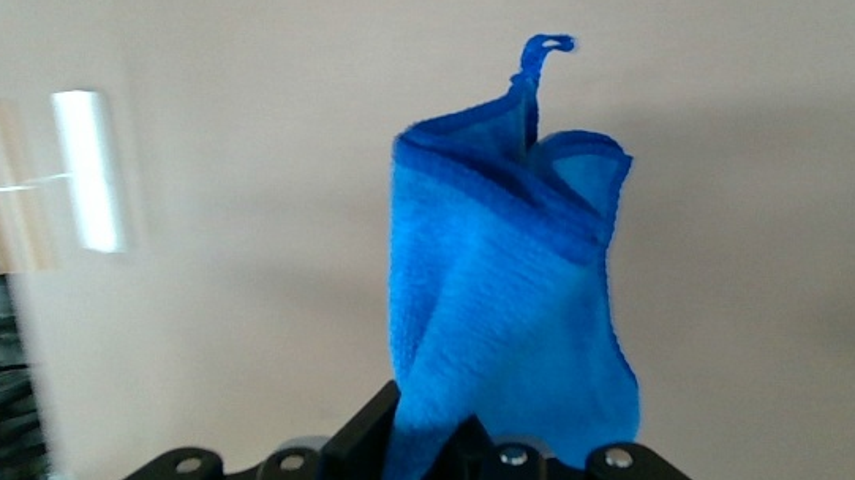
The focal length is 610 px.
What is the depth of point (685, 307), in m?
0.37
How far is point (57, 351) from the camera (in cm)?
122.9
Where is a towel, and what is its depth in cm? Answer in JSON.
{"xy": [501, 337], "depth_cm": 11.9}
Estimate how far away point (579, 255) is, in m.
0.12
